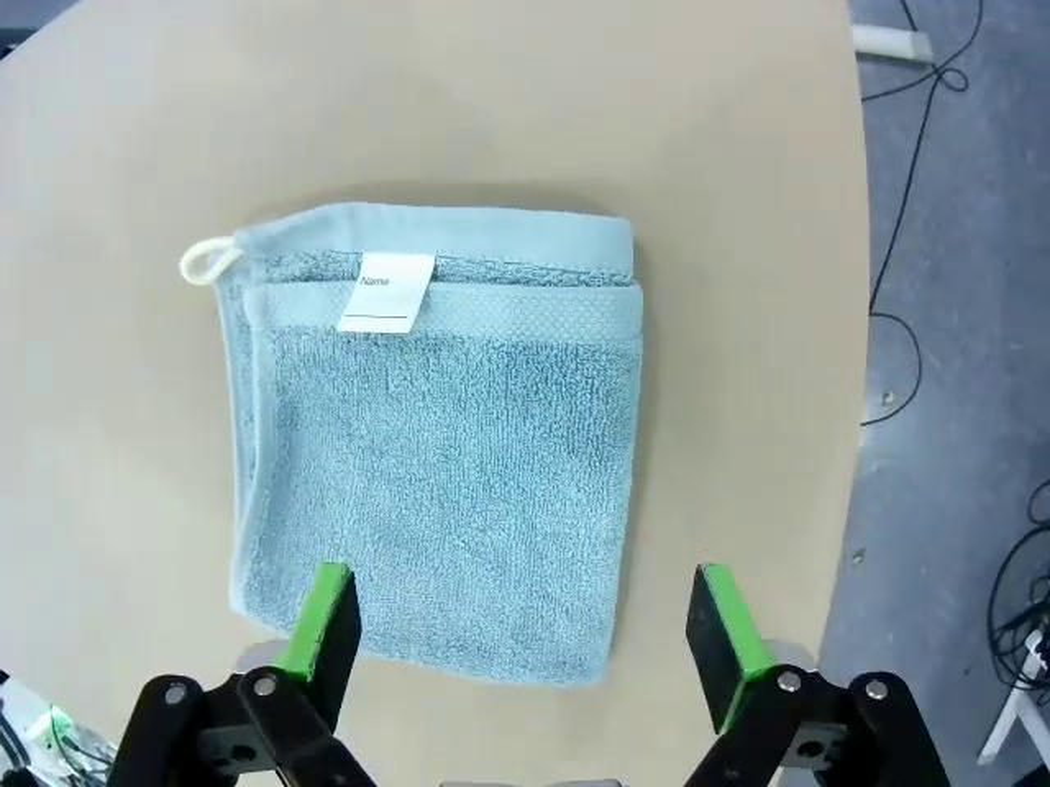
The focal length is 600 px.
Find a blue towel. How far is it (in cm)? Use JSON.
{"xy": [447, 459], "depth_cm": 21.7}
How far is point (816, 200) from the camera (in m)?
0.190
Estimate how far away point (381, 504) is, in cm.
22.2
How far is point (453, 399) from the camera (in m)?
0.213
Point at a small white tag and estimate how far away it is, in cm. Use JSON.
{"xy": [384, 302], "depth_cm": 21.3}
